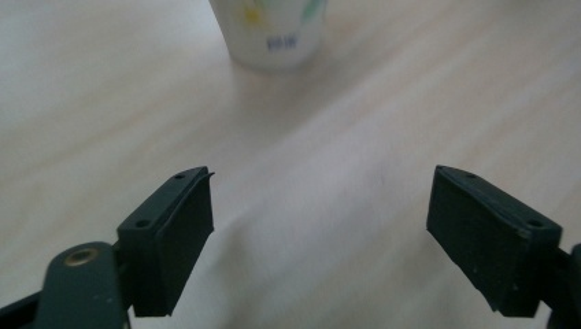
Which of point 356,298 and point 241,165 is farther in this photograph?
point 241,165

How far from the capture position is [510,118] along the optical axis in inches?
5.86

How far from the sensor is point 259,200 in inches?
5.11

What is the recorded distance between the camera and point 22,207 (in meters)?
0.13

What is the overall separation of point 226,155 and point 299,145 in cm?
3.5

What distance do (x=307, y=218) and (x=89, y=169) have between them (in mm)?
103

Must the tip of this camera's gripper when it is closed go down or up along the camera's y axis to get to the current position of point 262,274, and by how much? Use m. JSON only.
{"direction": "down", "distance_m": 0.036}

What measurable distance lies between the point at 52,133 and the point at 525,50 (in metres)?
0.26

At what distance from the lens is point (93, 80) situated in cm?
16.1

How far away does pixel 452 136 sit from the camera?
144 millimetres

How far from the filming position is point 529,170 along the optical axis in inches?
5.35

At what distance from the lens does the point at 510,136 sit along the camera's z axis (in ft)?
0.47

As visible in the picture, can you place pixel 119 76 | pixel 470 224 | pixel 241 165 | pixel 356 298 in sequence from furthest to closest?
pixel 119 76
pixel 241 165
pixel 356 298
pixel 470 224

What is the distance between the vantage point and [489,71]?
0.535 feet

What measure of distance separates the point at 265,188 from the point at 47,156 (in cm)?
10.5

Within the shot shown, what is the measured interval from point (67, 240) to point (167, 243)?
0.09 metres

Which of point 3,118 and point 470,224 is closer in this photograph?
point 470,224

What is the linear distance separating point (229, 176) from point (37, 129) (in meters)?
0.10

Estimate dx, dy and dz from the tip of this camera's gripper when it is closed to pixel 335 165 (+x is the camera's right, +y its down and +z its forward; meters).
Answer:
(0.011, -0.007, 0.024)

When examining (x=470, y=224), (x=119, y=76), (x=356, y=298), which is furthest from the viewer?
(x=119, y=76)

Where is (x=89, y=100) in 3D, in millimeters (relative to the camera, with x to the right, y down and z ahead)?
(-106, -34, 155)

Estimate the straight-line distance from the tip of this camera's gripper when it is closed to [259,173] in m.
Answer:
0.03

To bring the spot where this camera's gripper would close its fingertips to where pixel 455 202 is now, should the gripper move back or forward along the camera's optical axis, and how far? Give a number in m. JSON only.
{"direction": "back", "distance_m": 0.032}

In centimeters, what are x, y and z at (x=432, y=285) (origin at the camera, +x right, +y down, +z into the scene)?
(5.4, 4.7, 11.4)

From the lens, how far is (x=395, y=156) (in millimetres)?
139

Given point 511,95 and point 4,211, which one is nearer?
point 4,211

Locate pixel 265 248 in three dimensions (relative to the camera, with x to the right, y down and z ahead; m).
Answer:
(-0.010, 0.034, 0.121)
